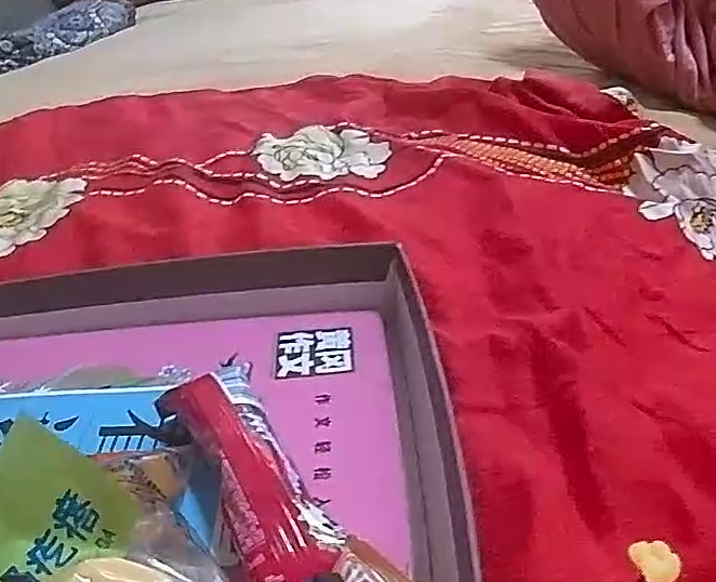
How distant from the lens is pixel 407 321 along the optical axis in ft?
0.836

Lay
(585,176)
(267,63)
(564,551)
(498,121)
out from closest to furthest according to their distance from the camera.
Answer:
(564,551), (585,176), (498,121), (267,63)

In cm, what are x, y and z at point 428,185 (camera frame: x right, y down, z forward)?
(4.4, -6.4, 40.0)

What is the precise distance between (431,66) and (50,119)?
40.8 cm

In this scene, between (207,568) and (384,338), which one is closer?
(207,568)

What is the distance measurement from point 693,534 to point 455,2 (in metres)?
1.173

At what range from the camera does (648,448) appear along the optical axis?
0.681 ft

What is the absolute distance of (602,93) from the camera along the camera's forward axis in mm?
451

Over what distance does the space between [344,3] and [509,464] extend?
1.182 meters

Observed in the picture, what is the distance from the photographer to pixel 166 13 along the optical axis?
1.379 metres

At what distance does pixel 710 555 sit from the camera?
6.82 inches

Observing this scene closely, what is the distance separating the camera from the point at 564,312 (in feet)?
0.890

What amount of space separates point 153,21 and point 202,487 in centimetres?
133.7

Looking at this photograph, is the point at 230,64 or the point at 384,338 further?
the point at 230,64

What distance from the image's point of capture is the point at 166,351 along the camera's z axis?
0.276 meters

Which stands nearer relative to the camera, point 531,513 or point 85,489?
point 85,489

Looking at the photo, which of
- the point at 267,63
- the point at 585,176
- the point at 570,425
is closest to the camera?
the point at 570,425

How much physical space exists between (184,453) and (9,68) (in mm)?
1136

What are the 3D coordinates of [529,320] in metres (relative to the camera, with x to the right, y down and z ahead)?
(0.071, 0.010, 0.268)

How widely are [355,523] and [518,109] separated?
1.158 ft

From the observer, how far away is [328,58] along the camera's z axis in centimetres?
76.9

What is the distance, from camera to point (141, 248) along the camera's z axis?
350mm

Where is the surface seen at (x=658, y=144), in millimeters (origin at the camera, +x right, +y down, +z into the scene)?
(201, -101, 400)
